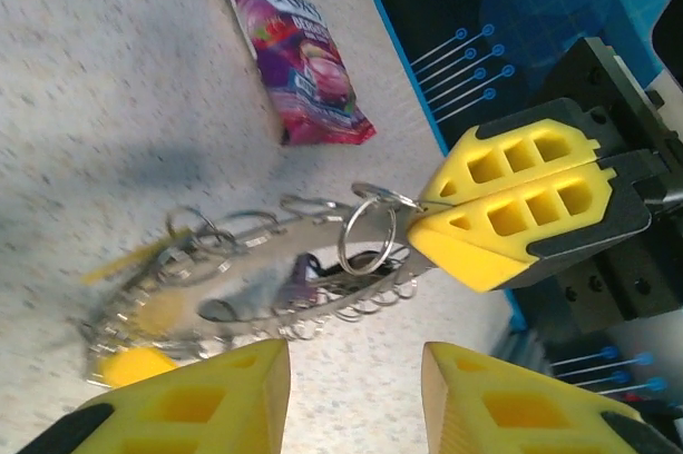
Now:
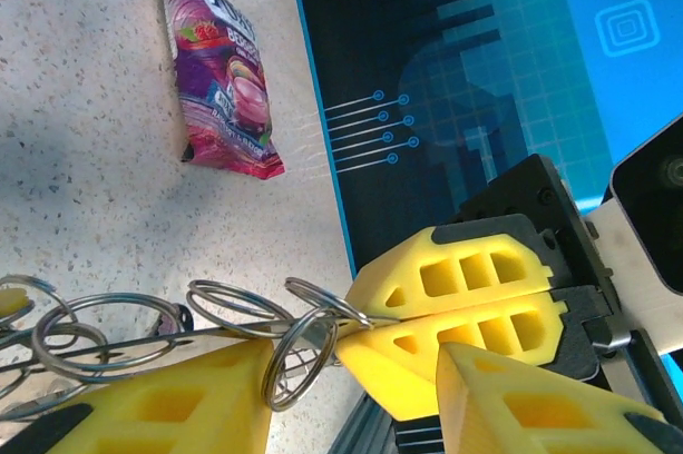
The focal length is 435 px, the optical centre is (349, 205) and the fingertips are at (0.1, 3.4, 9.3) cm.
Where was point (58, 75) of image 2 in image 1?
[171, 99]
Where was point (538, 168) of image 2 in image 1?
[586, 51]
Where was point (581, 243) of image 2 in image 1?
[634, 112]
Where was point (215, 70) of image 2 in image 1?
[290, 58]
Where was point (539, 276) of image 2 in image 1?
[585, 150]
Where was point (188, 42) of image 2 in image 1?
[263, 41]
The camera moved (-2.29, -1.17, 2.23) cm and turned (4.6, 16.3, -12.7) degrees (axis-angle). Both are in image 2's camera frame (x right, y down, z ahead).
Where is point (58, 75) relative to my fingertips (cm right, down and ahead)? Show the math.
Same point in image 1: (171, 99)
Lens distortion: small, but the point shifts too little to triangulate reliably
Depth: about 20.1 cm
Right of the camera: about -13.6 cm
Down from the camera: about -6.1 cm
Offset = (right, down, depth) - fingertips = (-13.6, -6.1, 20.1) - (0.1, 3.4, 9.3) = (-13.7, -9.5, 10.8) cm
Between the fingers? no
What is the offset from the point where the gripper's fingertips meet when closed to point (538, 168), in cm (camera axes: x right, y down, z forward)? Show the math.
Same point in image 1: (586, 51)
Lens distortion: small
With the camera's turn undone = (586, 51) rotated by (-4.6, -16.3, 12.7) degrees = (462, 139)
Disparity in x = 462 - 538 = -76 px
Pixels from centre = 462 - 349 = 113 px
Depth = (focal length * move right - pixels from centre * move ahead) / disparity = (435 * (-2.29) - 113 * 2.23) / (-76) = (-996.15 - 251.99) / (-76) = -1248.14 / (-76) = 16.4 cm
Right of the camera = (x - centre x) * depth / focal length = (538 - 349) * 16.4 / 435 = 7.1 cm
Down from the camera = (y - centre y) * depth / focal length = (168 - 205) * 16.4 / 435 = -1.4 cm
Offset = (right, down, depth) - fingertips = (7.1, -1.4, 16.4) - (0.1, 3.4, 9.3) = (7.0, -4.8, 7.1) cm
Between the fingers? no
